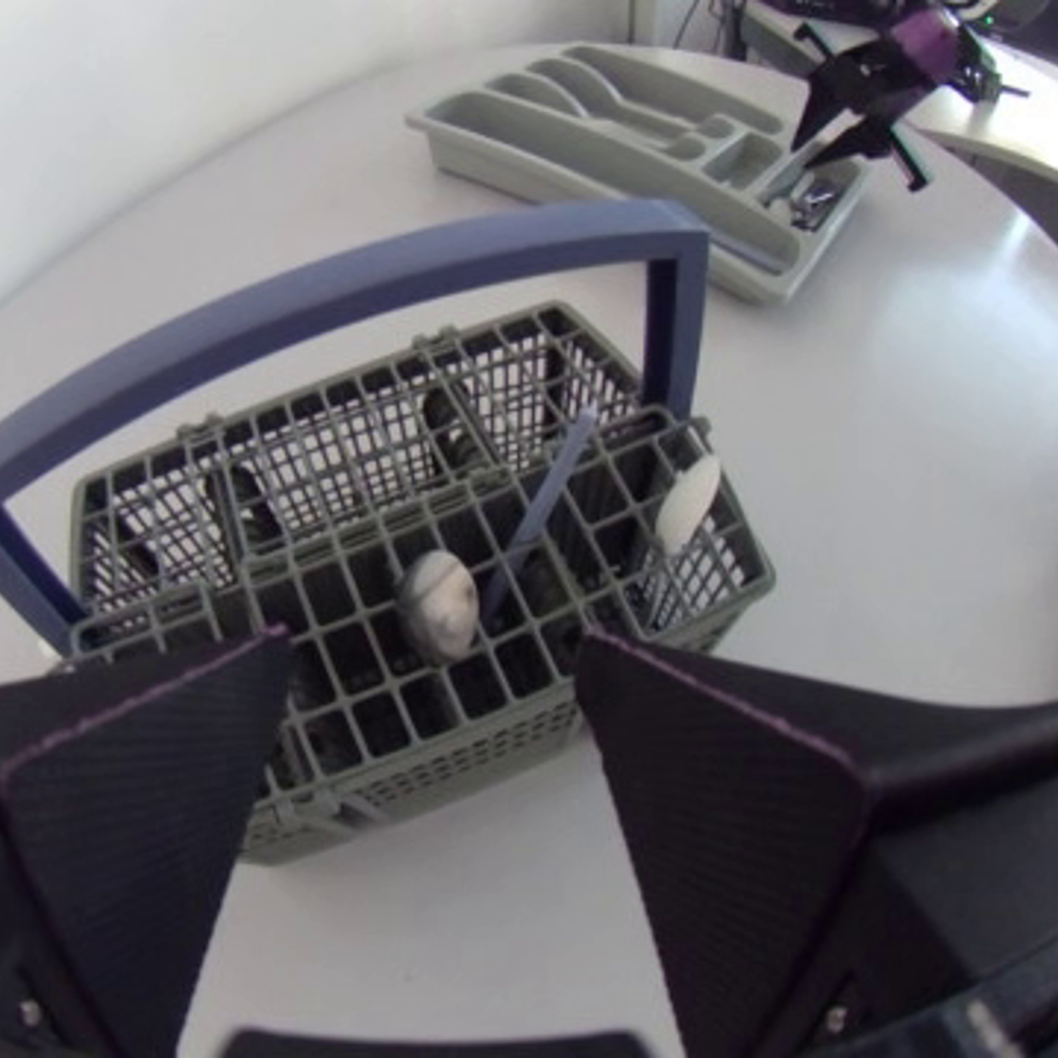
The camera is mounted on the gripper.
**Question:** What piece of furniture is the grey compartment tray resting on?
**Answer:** A white table

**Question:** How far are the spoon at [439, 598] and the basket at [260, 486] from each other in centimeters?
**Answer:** 9.8

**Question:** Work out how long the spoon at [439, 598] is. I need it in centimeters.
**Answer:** 3.1

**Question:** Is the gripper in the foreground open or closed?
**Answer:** The gripper is open, with a gap between its two dark fingers.

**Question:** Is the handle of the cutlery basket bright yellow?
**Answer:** No, the basket's handle is blue.

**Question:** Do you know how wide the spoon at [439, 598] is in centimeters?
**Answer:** 2.2

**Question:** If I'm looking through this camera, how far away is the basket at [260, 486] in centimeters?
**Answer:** 24.3

